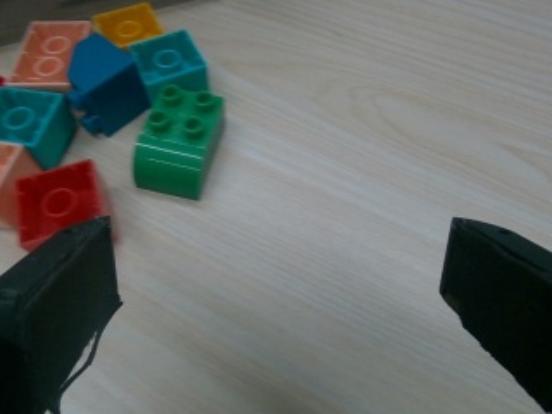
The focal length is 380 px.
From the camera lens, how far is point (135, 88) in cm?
17.9

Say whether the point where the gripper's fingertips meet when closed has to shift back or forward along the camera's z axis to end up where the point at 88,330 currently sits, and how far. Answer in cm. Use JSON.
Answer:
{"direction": "back", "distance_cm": 3.7}

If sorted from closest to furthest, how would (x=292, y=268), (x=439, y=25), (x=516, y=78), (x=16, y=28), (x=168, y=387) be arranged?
(x=168, y=387)
(x=292, y=268)
(x=16, y=28)
(x=516, y=78)
(x=439, y=25)

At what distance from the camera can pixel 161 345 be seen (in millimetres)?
140

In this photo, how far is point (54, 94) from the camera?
0.17 meters

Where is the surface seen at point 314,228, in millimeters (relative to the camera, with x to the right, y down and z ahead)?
(17, 10, 170)

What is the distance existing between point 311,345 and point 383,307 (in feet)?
0.11

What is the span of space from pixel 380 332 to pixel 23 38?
246 mm

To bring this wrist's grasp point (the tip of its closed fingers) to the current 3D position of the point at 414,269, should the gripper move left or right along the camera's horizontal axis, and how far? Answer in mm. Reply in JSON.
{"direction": "right", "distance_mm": 59}

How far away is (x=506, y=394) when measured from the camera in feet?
0.47

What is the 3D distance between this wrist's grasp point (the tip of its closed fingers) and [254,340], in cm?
5.5

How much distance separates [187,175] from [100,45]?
3.12 inches

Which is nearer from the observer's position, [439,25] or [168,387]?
[168,387]

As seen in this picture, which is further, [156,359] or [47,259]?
[156,359]

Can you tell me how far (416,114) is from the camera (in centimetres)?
20.8

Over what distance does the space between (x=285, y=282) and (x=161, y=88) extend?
10.5cm

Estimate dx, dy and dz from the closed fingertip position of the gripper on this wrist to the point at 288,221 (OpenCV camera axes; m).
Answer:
(0.006, 0.000, 0.058)

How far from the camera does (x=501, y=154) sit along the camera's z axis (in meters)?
0.20

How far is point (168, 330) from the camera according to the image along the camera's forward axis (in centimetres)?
14.3

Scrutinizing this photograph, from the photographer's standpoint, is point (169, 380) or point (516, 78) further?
point (516, 78)

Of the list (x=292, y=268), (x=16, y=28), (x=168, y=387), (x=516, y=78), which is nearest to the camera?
(x=168, y=387)

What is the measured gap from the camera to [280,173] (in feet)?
0.60

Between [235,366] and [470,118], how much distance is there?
174mm

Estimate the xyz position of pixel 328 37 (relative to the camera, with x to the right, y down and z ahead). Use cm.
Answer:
(3.2, -10.5, 23.5)

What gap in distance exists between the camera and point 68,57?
18.6cm

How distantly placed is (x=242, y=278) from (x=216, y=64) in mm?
130

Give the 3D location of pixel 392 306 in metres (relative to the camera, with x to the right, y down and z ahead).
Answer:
(0.047, 0.040, 0.155)
